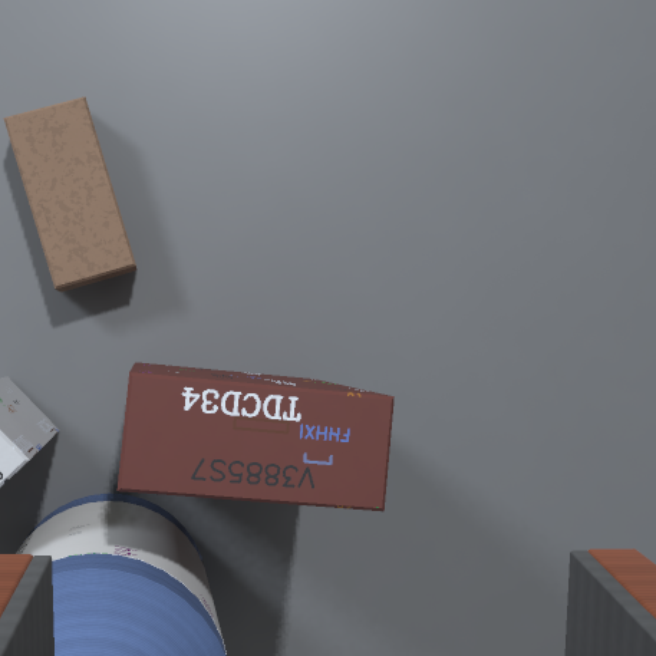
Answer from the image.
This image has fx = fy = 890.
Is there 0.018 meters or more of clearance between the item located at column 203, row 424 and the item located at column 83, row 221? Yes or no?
yes
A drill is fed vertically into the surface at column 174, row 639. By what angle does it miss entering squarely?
55°
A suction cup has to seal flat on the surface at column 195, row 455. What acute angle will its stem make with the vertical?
0°
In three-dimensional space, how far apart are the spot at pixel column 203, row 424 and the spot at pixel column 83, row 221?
0.105 meters
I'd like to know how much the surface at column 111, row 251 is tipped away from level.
0°
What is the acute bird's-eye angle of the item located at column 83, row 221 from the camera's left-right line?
73°
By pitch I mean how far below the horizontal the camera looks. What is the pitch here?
78°
